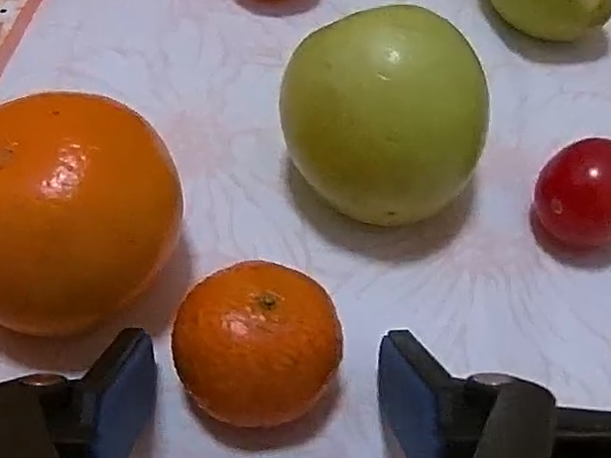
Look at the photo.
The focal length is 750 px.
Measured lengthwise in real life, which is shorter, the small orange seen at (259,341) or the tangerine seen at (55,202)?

small orange

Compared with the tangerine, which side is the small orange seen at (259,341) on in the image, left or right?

right

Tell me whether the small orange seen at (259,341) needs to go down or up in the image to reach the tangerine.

up

